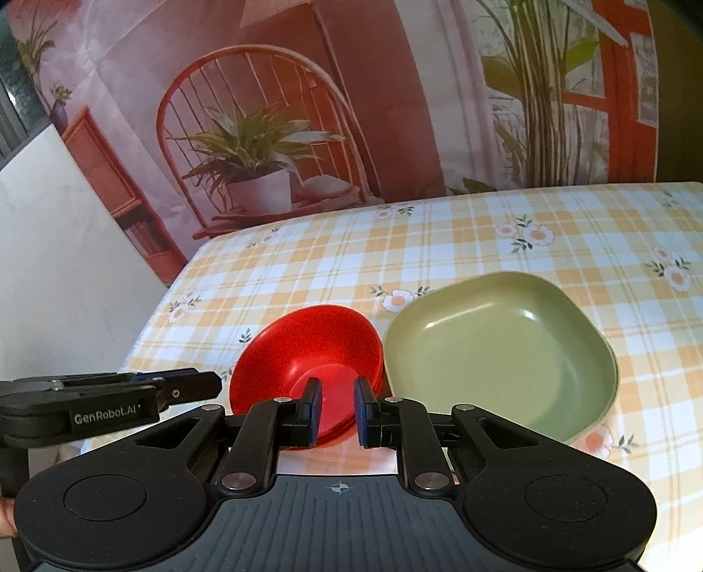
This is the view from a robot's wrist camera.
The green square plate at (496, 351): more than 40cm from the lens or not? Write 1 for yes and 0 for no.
0
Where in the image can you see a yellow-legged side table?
not found
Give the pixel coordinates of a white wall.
(65, 264)
